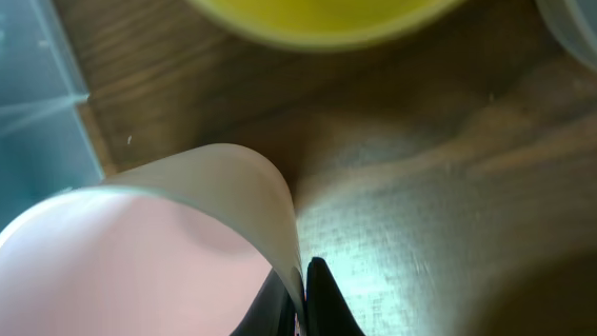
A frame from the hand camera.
In the depth comparison of point (177, 58) and point (145, 252), the closer one is point (145, 252).
Point (480, 86) sits 12.5 centimetres from the camera.
The camera is separated from point (453, 198) by 13.8 centimetres.
The depth gap between point (358, 43) and the farther point (221, 102) is 2.1 centimetres.
Measured from the camera, point (307, 57) is 13.9 centimetres away.
